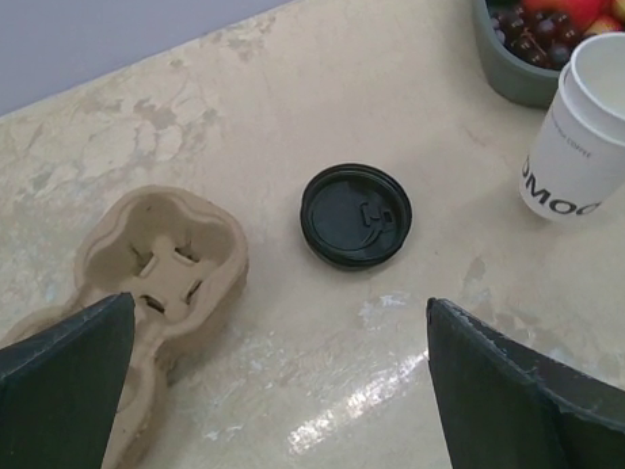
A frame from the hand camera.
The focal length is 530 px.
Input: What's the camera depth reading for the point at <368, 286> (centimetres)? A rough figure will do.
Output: 44 cm
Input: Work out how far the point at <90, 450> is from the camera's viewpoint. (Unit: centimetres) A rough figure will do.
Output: 12 cm
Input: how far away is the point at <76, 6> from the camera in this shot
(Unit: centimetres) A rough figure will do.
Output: 47 cm
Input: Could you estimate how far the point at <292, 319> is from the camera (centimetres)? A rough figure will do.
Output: 43 cm
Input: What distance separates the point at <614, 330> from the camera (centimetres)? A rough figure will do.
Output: 43 cm
